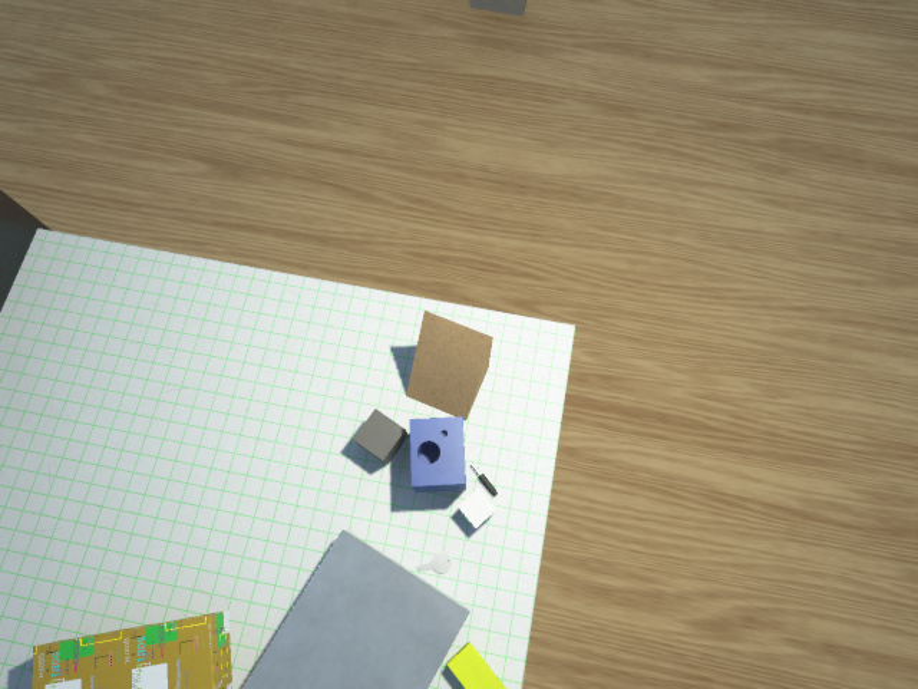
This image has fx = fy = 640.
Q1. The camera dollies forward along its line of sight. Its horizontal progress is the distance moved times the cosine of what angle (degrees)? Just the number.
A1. 72

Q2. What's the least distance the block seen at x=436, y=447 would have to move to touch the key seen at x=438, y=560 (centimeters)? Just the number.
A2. 7.1

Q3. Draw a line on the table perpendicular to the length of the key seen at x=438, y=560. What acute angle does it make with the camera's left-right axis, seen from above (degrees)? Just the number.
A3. 60

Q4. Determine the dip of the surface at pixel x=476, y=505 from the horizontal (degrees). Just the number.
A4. 0

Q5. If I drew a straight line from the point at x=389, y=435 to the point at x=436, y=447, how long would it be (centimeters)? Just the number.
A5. 5.7

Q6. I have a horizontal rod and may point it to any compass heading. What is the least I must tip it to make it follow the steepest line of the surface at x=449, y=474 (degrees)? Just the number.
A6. 0

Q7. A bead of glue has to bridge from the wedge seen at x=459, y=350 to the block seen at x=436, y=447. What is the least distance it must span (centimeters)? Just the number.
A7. 1.0

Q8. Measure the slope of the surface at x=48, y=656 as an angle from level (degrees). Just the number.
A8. 0

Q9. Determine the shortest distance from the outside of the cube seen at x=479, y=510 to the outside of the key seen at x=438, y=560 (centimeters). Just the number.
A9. 4.4

